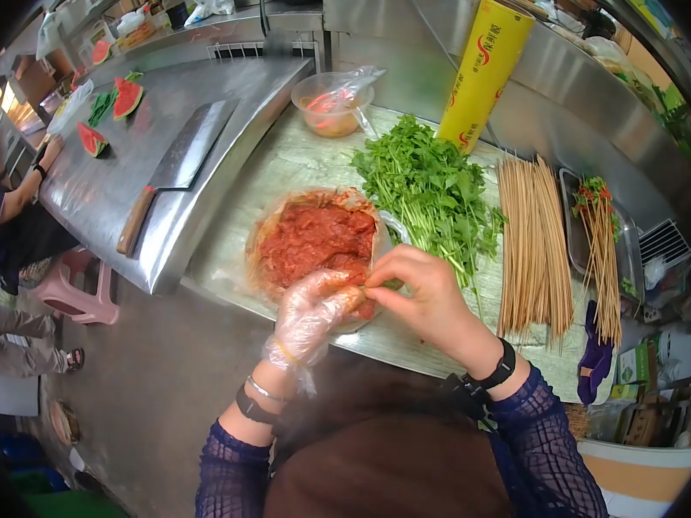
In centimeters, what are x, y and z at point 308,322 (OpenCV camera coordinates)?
(-3.9, 6.7, 27.3)

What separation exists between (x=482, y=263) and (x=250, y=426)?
0.449 m

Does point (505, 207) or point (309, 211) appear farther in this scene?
point (505, 207)

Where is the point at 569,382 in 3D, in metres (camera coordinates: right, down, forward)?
(0.459, 0.252, 0.349)

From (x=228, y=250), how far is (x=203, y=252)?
53 mm

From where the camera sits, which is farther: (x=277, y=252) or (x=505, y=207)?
(x=505, y=207)

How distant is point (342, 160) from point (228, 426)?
49.7 centimetres

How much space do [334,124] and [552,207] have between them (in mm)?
513

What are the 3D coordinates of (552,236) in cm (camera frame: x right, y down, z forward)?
(43.5, -4.9, 43.0)

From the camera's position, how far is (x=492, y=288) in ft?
1.377

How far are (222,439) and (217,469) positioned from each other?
0.046m

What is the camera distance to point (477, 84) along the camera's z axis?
337mm

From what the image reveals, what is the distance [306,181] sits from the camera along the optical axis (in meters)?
0.491

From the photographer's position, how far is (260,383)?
26.2 centimetres

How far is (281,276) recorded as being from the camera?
1.210 feet

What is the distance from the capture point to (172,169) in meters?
0.353

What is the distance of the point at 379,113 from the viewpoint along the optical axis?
0.561 m

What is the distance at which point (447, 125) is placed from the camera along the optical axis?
468 mm

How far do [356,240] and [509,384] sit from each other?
27.9 cm

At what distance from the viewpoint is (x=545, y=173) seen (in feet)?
1.570
